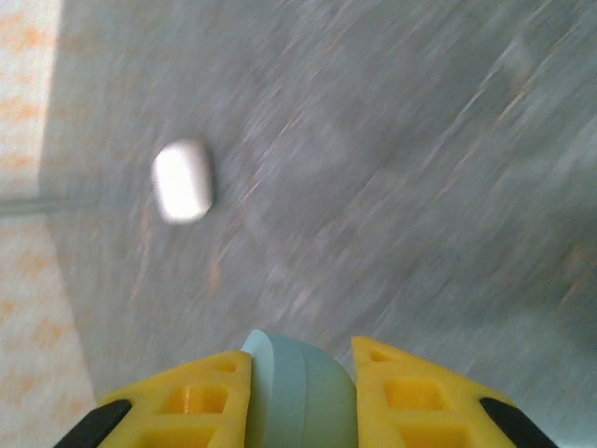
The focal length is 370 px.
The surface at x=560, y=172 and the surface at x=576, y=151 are 0.006 meters apart.
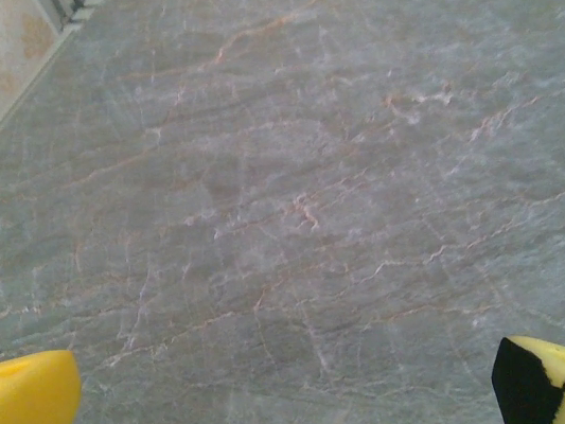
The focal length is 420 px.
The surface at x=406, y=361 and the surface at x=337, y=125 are 0.136 meters apart.
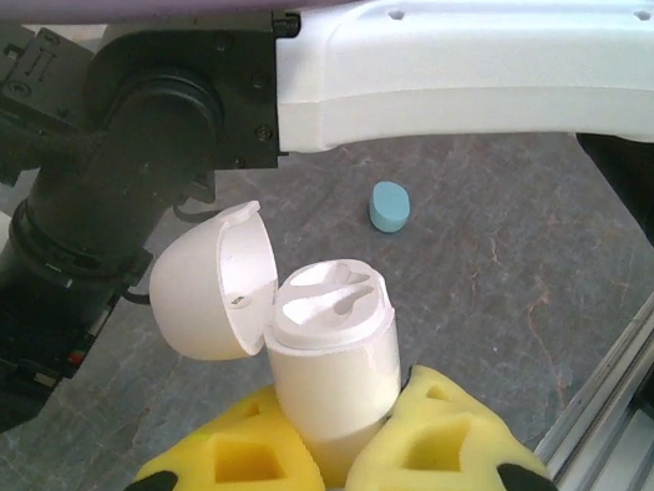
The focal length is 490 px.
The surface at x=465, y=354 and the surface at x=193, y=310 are 0.413 meters apart.
